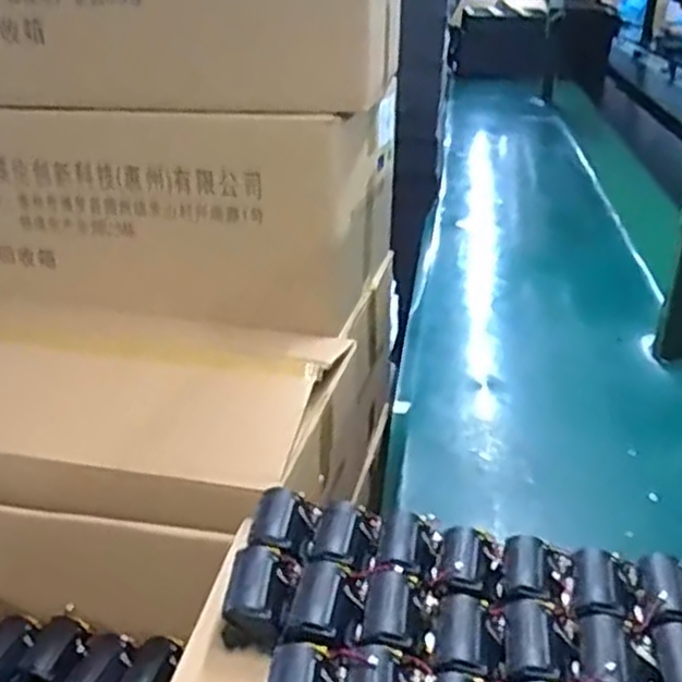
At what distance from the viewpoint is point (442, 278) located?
129.8 centimetres

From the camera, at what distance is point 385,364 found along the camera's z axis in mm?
1189

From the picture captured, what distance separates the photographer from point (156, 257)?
0.946m

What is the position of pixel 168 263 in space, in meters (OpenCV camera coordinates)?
(-0.205, -0.092, 0.948)

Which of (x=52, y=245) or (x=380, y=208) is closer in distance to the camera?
(x=52, y=245)

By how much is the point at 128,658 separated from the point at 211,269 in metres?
0.432

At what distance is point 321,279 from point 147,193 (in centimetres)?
21.8

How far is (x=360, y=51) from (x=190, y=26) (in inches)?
6.84

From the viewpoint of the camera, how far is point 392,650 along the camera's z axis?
1.727 ft

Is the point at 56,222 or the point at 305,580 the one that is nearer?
the point at 305,580

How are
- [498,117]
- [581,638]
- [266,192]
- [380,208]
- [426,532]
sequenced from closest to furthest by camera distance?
[581,638], [426,532], [266,192], [380,208], [498,117]

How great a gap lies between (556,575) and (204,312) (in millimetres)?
527

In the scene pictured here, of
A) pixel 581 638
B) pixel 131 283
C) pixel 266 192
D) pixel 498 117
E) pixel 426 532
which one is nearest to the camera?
pixel 581 638

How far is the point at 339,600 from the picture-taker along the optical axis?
0.562 m

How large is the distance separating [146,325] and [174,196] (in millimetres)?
185

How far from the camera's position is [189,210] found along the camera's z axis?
902 millimetres

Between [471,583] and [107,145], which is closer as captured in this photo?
[471,583]

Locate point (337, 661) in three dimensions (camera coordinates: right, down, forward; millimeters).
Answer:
(-3, 208, 522)

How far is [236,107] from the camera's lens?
0.846 meters

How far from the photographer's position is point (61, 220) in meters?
0.934

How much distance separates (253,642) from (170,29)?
0.598m

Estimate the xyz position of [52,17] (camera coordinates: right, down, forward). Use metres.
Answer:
(-0.300, -0.336, 0.832)

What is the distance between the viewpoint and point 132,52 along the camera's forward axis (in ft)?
2.746
